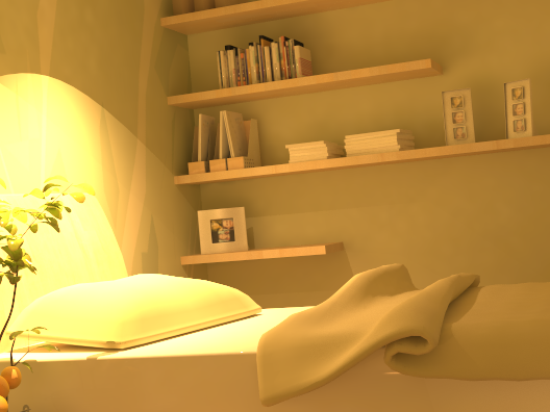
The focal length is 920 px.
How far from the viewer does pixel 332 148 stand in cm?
442

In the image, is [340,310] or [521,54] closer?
[340,310]

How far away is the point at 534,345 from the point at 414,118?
2.45 meters

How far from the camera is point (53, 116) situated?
364cm

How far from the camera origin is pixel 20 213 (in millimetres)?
2752

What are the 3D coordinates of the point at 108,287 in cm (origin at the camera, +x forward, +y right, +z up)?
(296, -53, -26)

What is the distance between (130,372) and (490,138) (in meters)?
2.41

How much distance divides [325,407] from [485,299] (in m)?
0.70

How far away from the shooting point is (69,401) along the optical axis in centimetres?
262

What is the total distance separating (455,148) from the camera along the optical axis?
13.5 feet

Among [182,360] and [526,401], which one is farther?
[182,360]

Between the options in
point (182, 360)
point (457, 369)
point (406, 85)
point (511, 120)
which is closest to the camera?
point (457, 369)

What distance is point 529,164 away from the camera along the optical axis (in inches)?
169

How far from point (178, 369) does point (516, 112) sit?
7.43 feet

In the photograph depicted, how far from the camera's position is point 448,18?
440cm

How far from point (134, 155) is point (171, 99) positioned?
1.57 ft

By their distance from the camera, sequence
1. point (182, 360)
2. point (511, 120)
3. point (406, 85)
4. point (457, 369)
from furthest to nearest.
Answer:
point (406, 85)
point (511, 120)
point (182, 360)
point (457, 369)

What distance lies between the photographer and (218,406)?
8.07ft

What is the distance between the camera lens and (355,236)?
15.0 ft

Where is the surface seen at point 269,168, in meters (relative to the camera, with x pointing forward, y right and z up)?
(4.41, -0.03, 0.18)

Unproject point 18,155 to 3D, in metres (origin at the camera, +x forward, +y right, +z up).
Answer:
(3.41, -0.95, 0.19)

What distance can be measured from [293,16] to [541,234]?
1.62 meters

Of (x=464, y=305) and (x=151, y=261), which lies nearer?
(x=464, y=305)
